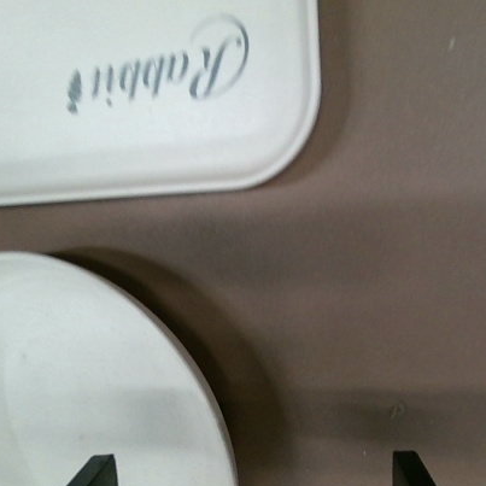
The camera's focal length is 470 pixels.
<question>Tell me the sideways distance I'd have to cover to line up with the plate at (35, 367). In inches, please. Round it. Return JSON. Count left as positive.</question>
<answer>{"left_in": 5}</answer>
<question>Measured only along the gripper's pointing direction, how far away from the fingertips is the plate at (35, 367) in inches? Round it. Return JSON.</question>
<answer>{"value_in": 3}</answer>
